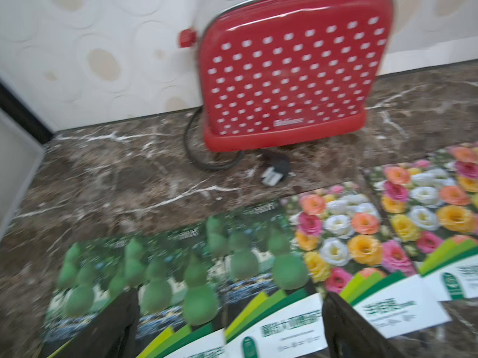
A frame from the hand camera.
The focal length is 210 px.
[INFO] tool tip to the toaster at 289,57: 10.3 in
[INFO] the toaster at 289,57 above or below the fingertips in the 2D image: above
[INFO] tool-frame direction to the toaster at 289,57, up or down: up
